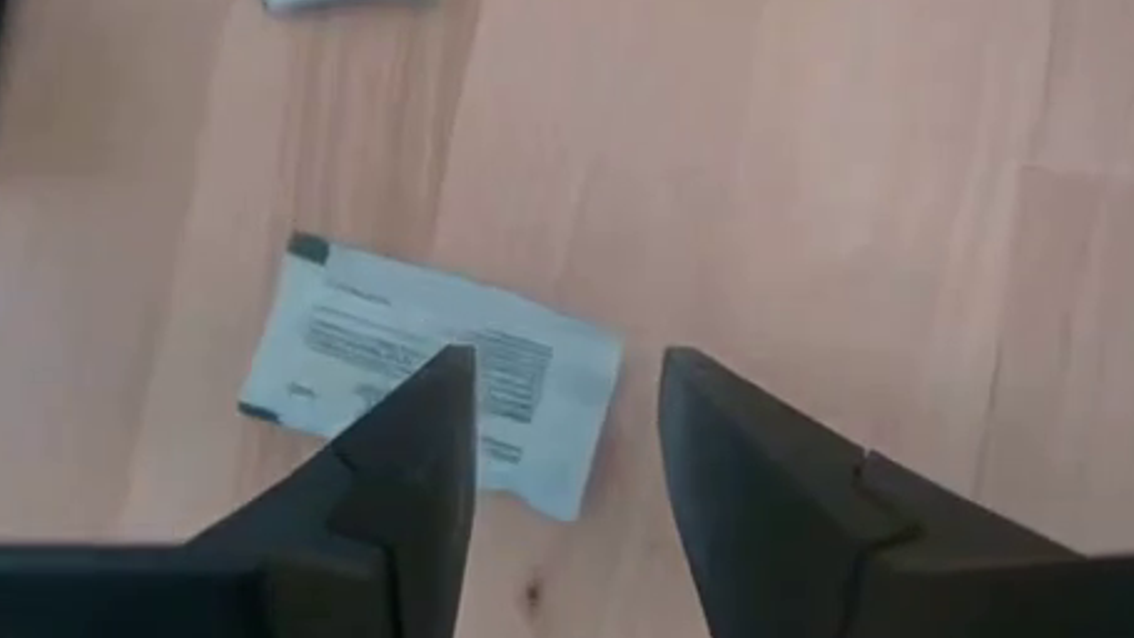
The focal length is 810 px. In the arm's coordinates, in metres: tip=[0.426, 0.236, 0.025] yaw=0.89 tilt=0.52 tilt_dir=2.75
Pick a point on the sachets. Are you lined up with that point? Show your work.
Sachets: at (382, 332)
Going straight down, the gripper lands at: (577, 400)
Error right in the image ≈ -0.034 m
Error up in the image ≈ 0.011 m
Image right, in the arm's axes = (cos(yaw), sin(yaw)) = (cos(0.89), sin(0.89)) = (0.629, 0.777)
Image up, in the arm's axes = (-sin(yaw), cos(yaw)) = (-0.777, 0.629)
Move = error right × image right + error up × image up = -0.034 × (0.629, 0.777) + 0.011 × (-0.777, 0.629) = (-0.030, -0.019) m
Goal = tip + move = (0.426, 0.236) + (-0.030, -0.019) = (0.396, 0.217) m
Length of the move = √((-0.030)² + (-0.019)²) = 0.036 m
Lined up (within 0.02 m)? 0.036 ≥ 0.02, so no
